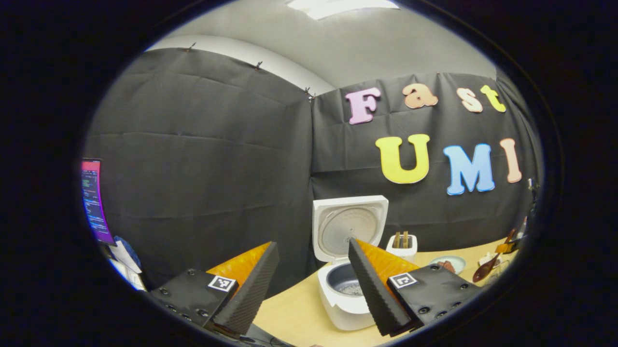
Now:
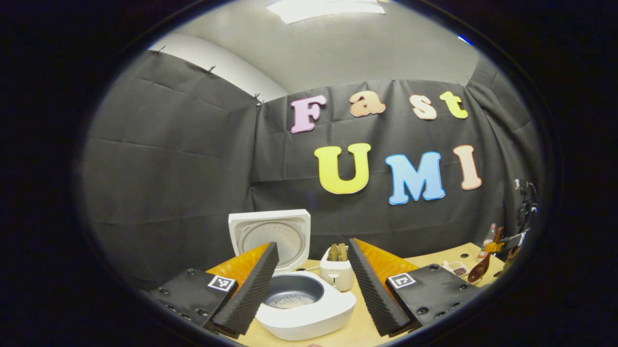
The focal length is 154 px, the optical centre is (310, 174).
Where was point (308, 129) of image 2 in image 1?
[366, 120]
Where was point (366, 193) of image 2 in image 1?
[426, 183]
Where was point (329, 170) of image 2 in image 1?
[391, 160]
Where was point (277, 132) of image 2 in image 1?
[336, 123]
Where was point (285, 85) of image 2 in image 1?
[330, 80]
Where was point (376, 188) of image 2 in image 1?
[436, 178]
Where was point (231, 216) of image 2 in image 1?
[316, 202]
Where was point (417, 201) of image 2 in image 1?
[472, 192]
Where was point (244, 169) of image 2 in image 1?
[305, 161]
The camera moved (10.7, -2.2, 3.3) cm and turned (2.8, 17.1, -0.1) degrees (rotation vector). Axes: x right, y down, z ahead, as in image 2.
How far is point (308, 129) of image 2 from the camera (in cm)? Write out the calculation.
In image 1: (366, 120)
Lens distortion: too large to triangulate
Depth ≈ 99.9 cm
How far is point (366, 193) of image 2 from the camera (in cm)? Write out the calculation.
In image 1: (426, 183)
Lens distortion: too large to triangulate
Depth ≈ 79.2 cm
